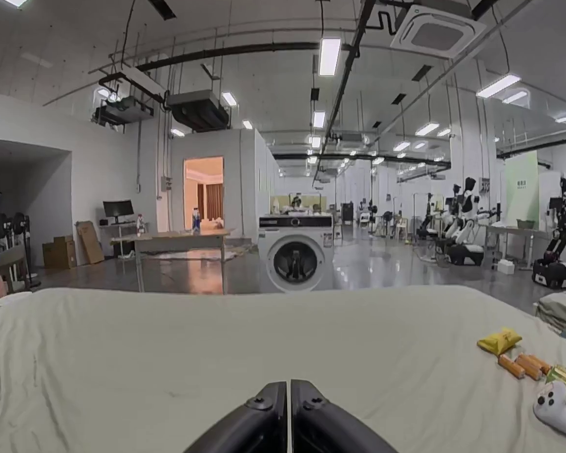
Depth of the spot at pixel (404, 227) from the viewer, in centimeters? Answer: Its depth is about 756.3 cm.
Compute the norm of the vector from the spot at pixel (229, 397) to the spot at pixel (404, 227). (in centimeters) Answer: Roughly 802.3 cm.
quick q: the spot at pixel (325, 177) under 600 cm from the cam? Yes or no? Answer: No.
